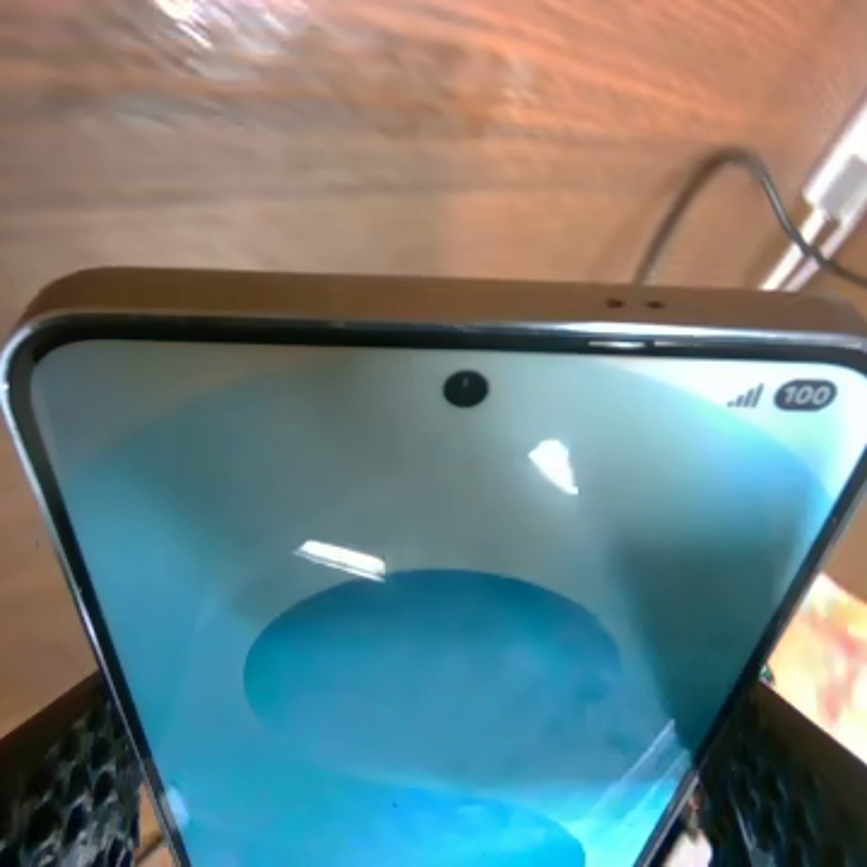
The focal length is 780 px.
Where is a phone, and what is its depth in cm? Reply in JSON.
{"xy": [449, 509], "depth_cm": 6.9}
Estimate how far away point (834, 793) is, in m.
0.069
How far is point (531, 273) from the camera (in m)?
0.207
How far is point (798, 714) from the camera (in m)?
0.081
